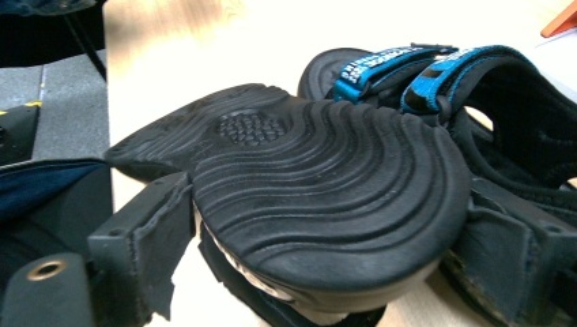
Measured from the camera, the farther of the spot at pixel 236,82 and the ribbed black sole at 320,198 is the spot at pixel 236,82.
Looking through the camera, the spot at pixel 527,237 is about 6 centimeters away.
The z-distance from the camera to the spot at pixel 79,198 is 27 centimeters.
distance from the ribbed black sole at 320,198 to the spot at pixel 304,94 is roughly 12 centimeters
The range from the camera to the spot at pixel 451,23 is 27 centimeters.
